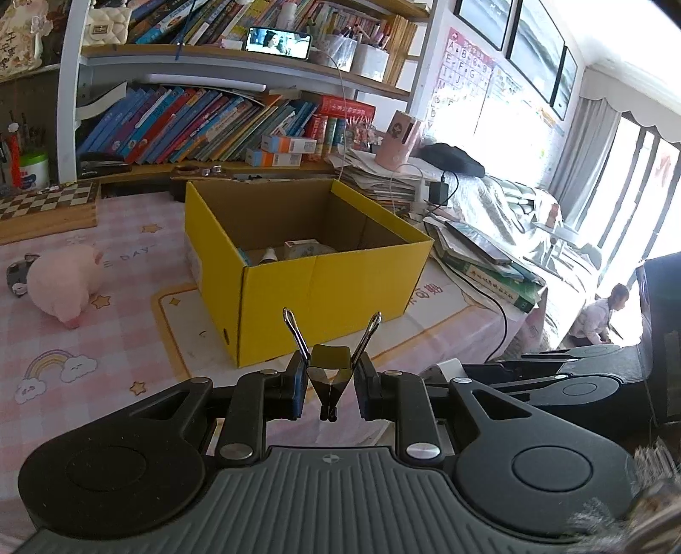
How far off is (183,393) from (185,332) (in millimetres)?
261

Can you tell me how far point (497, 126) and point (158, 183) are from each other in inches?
79.03

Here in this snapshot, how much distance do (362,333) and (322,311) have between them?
8.8 cm

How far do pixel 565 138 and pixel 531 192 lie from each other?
1.349 m

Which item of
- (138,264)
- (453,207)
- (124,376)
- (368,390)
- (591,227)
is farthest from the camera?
(591,227)

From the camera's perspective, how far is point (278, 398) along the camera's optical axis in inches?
3.67

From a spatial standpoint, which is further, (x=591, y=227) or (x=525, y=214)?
(x=591, y=227)

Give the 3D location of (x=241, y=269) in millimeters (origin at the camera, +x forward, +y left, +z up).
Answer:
(239, 67, 10)

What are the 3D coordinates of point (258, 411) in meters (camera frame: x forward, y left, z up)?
(0.076, 0.018, -0.033)

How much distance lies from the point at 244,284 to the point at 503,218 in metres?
1.822

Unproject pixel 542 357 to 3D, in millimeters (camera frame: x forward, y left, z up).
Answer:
(192, -157, -54)

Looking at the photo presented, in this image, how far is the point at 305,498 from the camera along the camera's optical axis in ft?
0.155

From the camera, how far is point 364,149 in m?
0.925

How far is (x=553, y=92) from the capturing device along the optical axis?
6.163ft

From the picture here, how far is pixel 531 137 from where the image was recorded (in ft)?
6.682

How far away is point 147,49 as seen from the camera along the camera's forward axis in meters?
0.431

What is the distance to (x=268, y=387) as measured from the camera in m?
0.097

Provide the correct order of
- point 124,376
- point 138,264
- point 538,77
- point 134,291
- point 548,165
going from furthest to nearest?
point 548,165, point 538,77, point 138,264, point 134,291, point 124,376

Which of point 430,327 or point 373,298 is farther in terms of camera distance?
point 430,327

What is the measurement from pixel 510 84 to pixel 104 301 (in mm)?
2310

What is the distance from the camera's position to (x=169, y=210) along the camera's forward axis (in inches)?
21.69

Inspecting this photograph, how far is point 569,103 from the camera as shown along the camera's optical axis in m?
2.172

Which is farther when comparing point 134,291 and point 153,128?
point 153,128
